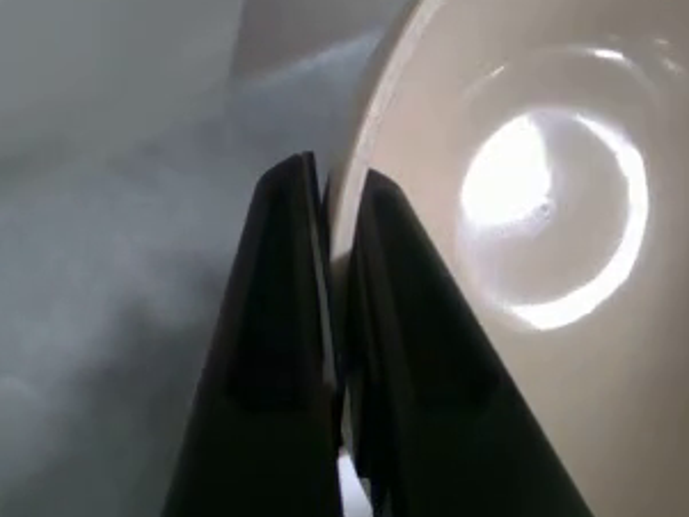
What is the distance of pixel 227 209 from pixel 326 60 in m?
0.17

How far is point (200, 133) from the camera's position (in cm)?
67.5

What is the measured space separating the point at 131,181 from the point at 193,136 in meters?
0.07

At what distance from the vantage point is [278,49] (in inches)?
24.27

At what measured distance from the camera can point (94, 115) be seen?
46.3 cm

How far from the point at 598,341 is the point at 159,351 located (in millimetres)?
540

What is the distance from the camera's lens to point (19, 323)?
641 mm

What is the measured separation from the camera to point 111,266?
2.159ft

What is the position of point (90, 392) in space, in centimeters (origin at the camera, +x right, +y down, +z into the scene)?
(-22.9, 12.1, 66.0)

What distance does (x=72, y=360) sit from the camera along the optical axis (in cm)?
65.4

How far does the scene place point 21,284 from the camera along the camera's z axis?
640mm

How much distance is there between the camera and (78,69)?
37.0 cm

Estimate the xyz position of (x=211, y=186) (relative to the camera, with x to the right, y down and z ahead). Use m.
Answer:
(-0.123, -0.067, 0.679)

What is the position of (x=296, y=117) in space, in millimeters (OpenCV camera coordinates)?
(-46, -133, 699)

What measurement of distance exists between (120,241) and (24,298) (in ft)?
0.32

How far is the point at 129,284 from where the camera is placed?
663mm

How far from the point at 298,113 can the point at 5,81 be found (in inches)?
15.07
